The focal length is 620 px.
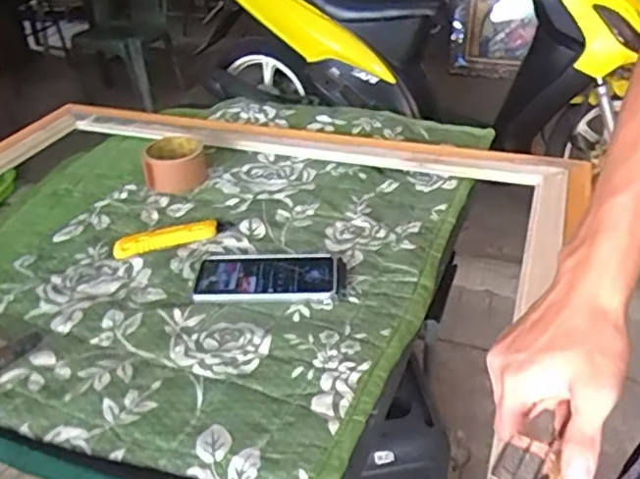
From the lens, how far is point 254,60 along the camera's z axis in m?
2.43

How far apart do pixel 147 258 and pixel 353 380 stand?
320mm

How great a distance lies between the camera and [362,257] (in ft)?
2.44

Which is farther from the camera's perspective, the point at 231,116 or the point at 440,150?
the point at 231,116

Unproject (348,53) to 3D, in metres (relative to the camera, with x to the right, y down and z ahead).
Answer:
(0.104, -0.670, 2.244)

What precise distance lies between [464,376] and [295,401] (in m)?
1.15

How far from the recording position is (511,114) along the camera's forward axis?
1954 millimetres

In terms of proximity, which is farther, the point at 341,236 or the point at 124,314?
the point at 341,236

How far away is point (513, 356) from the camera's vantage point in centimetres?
39.2

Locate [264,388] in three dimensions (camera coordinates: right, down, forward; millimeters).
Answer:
(-51, 138, 577)

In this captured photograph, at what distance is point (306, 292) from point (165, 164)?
33.2 centimetres

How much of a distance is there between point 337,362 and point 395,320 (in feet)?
0.29

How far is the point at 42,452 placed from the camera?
1.739 ft

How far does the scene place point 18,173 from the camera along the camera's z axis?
38.68 inches

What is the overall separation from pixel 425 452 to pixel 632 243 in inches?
30.54

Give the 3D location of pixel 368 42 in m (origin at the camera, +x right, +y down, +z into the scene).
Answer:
(0.158, -0.641, 2.030)

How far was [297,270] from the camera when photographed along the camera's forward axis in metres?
0.72

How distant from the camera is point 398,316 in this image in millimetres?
659

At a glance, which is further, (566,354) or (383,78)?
(383,78)

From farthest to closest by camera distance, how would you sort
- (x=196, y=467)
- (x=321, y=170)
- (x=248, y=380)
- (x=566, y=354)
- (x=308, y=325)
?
(x=321, y=170), (x=308, y=325), (x=248, y=380), (x=196, y=467), (x=566, y=354)

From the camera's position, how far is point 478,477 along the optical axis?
1368mm

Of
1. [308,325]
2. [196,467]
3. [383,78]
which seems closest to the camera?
[196,467]

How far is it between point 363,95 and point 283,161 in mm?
1252
